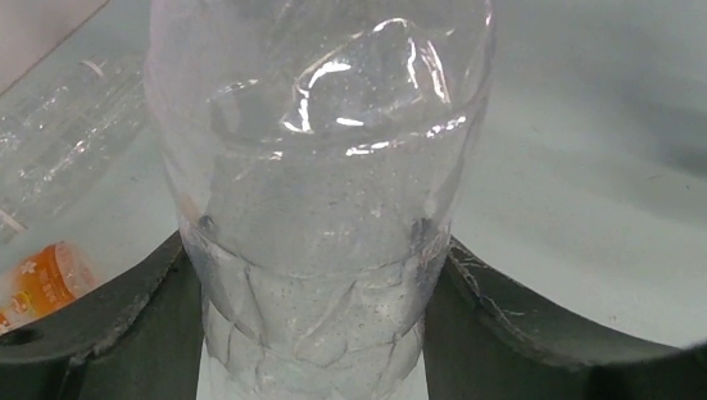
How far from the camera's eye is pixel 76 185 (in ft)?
1.583

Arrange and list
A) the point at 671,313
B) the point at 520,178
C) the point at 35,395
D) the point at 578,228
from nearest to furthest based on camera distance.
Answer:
the point at 35,395 → the point at 671,313 → the point at 578,228 → the point at 520,178

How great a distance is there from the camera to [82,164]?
48.2 cm

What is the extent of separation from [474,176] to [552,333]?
14.70 inches

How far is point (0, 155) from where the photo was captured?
46.0 cm

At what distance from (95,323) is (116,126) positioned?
18.47 inches

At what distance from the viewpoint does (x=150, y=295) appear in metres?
0.092

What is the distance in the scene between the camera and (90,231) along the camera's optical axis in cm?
46.8

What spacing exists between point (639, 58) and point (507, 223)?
0.206 metres

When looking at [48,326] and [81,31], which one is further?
[81,31]

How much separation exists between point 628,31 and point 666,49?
3.7cm

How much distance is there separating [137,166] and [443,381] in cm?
44.7

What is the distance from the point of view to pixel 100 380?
0.224ft

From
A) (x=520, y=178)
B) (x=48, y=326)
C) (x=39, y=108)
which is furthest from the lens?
(x=39, y=108)

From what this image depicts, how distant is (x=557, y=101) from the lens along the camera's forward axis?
470mm

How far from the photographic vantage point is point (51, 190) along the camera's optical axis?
466mm

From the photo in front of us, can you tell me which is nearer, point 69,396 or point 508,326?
point 69,396

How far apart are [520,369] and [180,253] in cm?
7.5

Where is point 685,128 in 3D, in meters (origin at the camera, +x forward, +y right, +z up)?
(0.437, 0.259, 0.056)

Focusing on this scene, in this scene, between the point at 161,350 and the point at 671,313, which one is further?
the point at 671,313

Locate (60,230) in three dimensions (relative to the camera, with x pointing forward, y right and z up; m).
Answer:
(0.473, -0.257, -0.027)

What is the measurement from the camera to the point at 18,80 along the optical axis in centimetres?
60.8

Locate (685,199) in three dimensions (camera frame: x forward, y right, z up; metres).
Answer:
(0.406, 0.238, 0.001)
